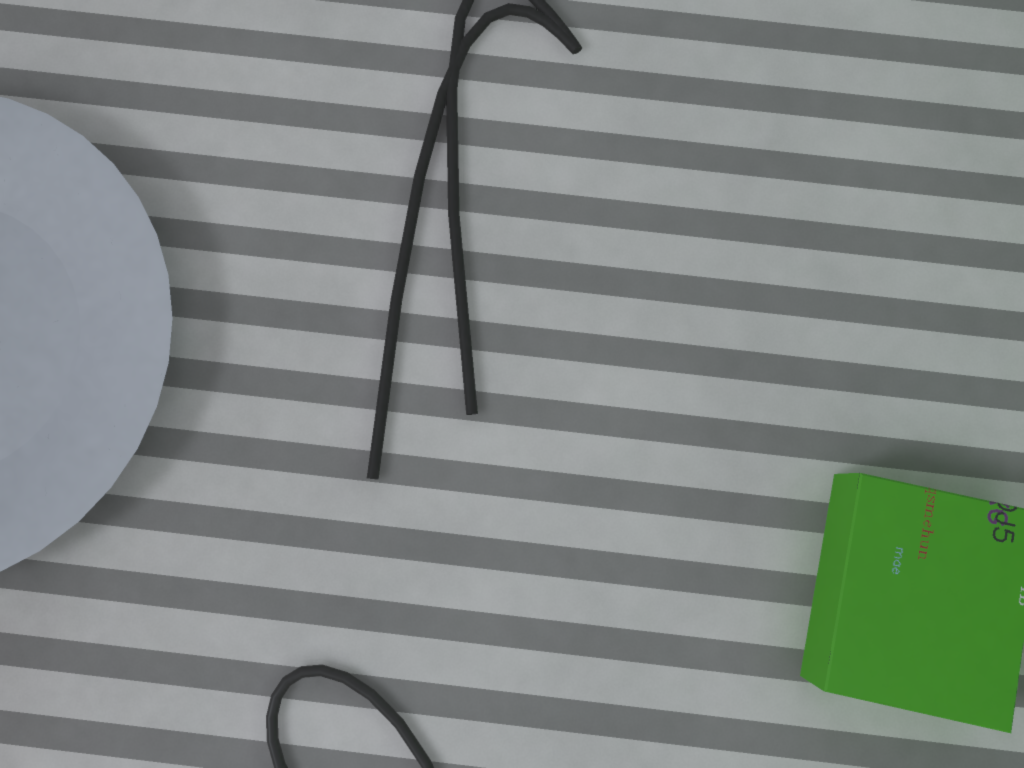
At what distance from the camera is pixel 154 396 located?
33.9 cm

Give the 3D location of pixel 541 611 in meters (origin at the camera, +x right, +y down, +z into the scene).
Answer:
(0.012, 0.095, 0.346)

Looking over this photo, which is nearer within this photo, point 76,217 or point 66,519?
point 66,519

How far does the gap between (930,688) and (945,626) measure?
0.024m

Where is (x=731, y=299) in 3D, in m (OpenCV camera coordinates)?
(0.096, -0.037, 0.363)

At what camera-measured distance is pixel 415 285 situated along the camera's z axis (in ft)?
1.193

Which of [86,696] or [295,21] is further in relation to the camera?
[295,21]

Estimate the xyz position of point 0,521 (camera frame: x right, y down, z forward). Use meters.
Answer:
(-0.208, 0.056, 0.338)

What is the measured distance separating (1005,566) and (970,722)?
0.060 m

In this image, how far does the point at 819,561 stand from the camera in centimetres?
34.8

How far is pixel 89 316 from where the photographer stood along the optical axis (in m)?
0.356

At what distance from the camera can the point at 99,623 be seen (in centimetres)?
34.6

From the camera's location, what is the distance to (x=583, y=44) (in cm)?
37.8

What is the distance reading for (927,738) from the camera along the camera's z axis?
1.115 ft

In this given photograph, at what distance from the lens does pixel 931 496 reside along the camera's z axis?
0.324 meters

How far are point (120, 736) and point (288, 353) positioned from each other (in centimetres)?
17.1

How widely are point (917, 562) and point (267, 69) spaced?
34.6cm

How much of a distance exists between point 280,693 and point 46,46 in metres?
0.306

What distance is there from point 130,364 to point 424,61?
0.185m

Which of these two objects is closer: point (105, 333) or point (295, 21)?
point (105, 333)

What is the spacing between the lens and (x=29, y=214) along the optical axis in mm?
362
